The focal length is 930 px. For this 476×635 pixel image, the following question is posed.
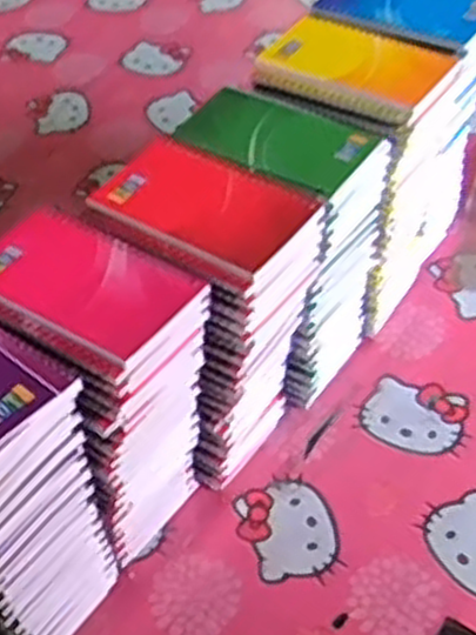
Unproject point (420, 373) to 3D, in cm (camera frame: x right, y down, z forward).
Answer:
(15.8, 5.0, 83.3)

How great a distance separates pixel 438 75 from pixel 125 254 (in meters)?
0.328

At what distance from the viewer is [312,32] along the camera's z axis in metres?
0.779

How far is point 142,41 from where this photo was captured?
1.217 m

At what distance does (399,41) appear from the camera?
30.15 inches

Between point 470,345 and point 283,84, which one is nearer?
point 283,84

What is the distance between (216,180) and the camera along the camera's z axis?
0.632 meters

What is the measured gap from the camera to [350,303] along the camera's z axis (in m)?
0.789

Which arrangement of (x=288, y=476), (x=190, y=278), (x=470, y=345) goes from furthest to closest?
(x=470, y=345) → (x=288, y=476) → (x=190, y=278)

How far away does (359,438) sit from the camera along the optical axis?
2.547 ft

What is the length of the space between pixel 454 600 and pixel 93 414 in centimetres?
31.0

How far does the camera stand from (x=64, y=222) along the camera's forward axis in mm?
602

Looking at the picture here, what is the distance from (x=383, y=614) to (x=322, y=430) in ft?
0.554

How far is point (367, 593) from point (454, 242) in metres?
0.418

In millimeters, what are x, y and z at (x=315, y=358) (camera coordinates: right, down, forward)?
(62, 34, 765)

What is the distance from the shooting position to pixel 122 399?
529 mm

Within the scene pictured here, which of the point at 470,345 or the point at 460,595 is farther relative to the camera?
the point at 470,345

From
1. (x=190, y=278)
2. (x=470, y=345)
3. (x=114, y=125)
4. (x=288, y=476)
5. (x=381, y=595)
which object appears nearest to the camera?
(x=190, y=278)

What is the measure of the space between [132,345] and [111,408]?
0.041m

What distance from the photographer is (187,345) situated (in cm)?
58.5

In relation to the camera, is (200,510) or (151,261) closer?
(151,261)

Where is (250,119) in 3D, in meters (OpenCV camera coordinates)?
(0.008, -0.145, 0.702)

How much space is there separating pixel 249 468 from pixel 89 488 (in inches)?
7.96
